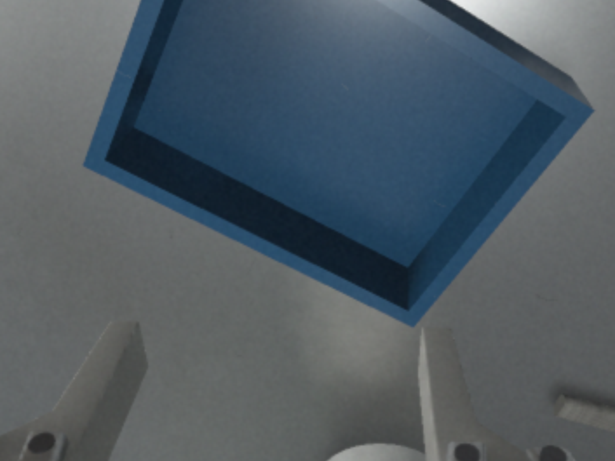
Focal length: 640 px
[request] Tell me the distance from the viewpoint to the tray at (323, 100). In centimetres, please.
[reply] Its depth is about 28.0 centimetres.
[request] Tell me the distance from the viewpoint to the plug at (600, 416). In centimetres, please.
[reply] Its depth is about 34.9 centimetres.
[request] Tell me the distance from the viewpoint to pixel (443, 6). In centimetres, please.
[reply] Its depth is about 23.6 centimetres.
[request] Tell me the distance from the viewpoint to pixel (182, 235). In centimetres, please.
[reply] Its depth is about 32.9 centimetres.
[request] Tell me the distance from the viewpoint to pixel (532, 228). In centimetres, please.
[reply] Its depth is about 30.3 centimetres.
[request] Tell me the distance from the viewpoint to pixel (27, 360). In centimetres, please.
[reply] Its depth is about 39.0 centimetres.
